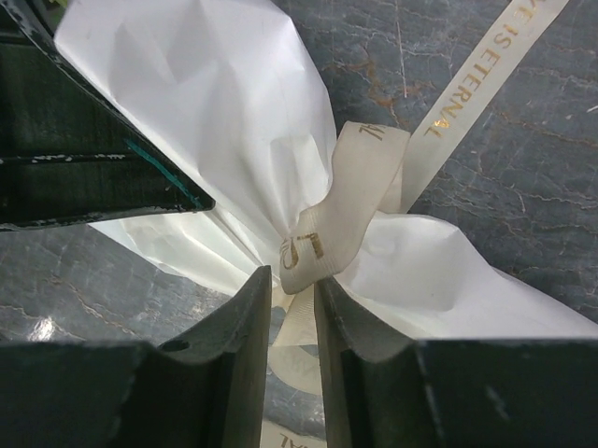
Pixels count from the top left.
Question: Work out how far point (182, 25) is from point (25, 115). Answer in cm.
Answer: 6.3 cm

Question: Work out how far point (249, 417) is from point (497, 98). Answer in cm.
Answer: 21.5 cm

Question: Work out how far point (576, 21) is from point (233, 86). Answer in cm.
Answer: 19.9 cm

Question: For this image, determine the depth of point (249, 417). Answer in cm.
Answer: 9.0 cm

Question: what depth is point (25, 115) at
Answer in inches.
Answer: 4.6 in

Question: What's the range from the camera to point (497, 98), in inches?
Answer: 8.3 in

